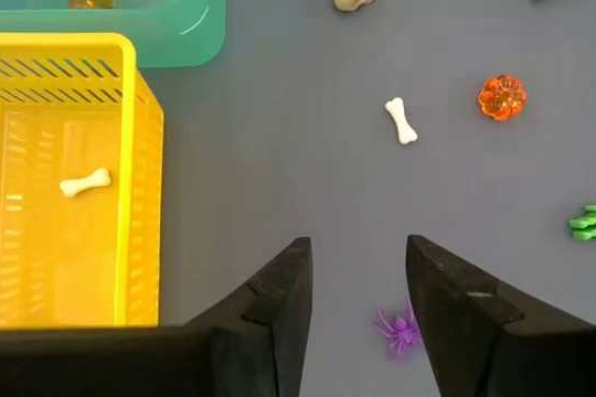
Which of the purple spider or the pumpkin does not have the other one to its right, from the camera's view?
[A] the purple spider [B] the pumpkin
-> [B] the pumpkin
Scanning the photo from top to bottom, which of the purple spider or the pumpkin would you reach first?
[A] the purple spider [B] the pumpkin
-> [B] the pumpkin
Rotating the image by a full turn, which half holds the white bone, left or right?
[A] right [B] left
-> [B] left
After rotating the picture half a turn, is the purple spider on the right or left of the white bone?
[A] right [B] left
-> [B] left
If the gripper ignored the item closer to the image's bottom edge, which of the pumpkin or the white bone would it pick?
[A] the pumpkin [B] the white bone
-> [A] the pumpkin
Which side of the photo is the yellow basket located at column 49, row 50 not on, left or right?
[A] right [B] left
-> [A] right
